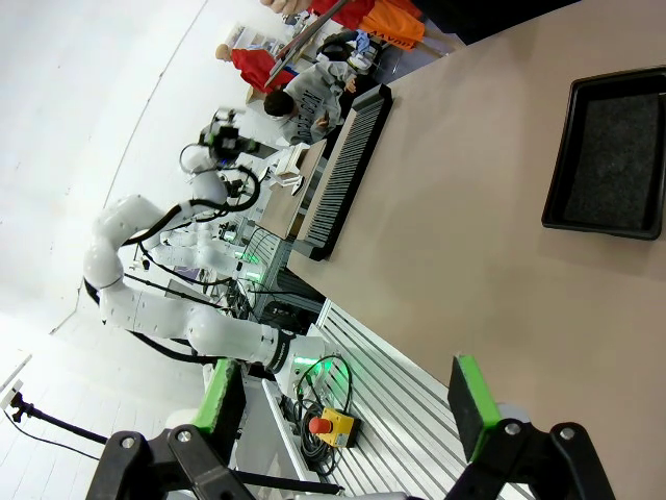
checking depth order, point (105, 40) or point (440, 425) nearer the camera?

Point (440, 425)

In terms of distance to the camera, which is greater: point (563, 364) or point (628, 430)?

Point (563, 364)

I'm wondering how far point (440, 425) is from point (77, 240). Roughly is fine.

About 559 cm

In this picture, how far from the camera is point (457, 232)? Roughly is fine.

About 51 cm

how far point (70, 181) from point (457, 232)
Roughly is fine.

About 552 cm

